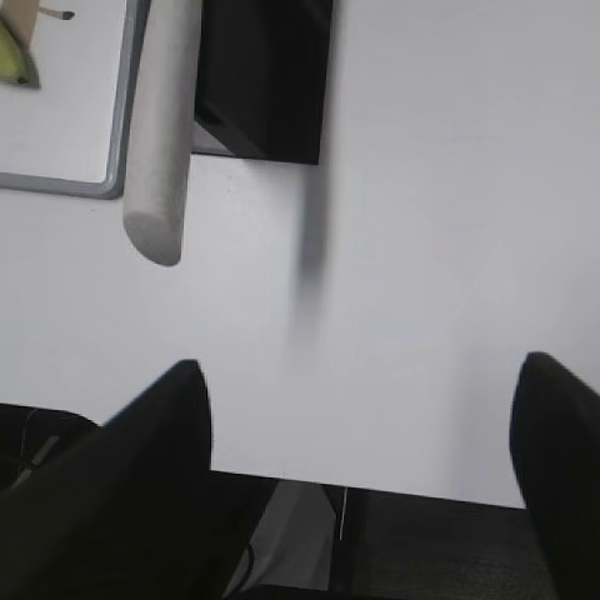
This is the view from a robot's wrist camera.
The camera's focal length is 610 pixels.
Query: How far forward, along the gripper's axis, is the knife handle at (161,138) from the tips of the jaws?
Result: 12.5 centimetres
Query: Give me the side offset to the knife handle at (161,138), measured from the fingertips.
Result: Left: 7.0 centimetres
Query: Say whether I should move up or down, in my camera's view, to point at the knife handle at (161,138).
Result: Up
